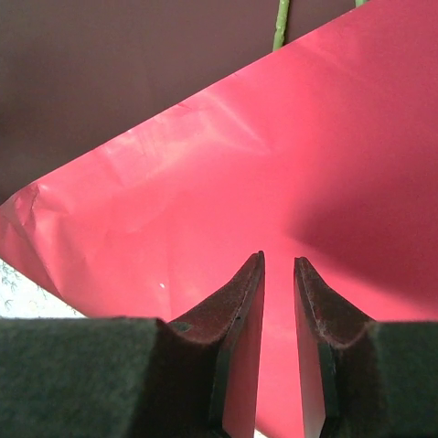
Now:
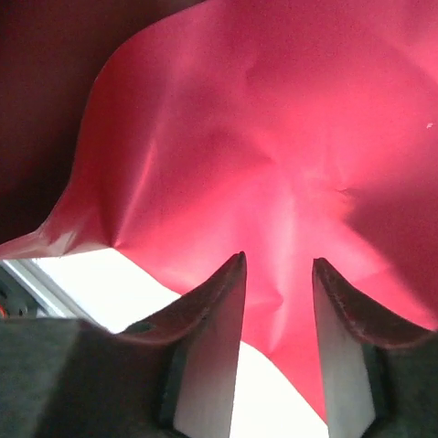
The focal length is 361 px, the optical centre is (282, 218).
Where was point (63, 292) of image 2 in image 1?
hidden
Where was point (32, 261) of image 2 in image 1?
hidden
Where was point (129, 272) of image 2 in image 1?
hidden
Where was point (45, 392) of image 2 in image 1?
on the gripper
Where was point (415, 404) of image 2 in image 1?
on the gripper
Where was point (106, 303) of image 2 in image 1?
hidden
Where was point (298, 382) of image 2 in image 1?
out of view
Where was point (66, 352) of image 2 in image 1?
on the gripper
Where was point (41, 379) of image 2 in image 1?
on the gripper
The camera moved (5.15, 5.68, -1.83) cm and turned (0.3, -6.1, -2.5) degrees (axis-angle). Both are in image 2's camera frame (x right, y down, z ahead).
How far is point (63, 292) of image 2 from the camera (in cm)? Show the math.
Match in image 1: hidden, so can't triangulate
Depth ~ 33.2 cm
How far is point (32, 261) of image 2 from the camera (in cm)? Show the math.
Match in image 1: hidden, so can't triangulate
Depth ~ 35.1 cm
